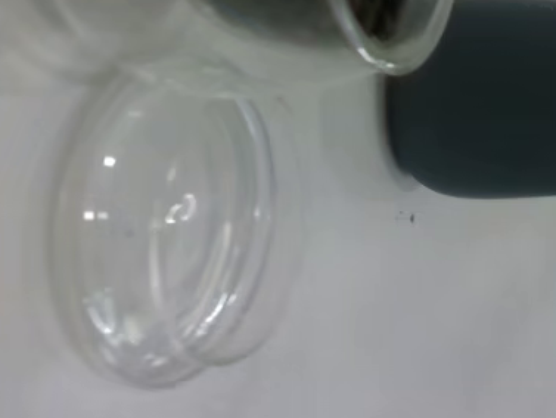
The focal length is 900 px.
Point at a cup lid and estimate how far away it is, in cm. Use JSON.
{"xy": [162, 232], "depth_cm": 25.1}
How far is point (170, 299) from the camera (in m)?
0.26
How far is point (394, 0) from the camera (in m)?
0.21
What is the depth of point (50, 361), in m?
0.22
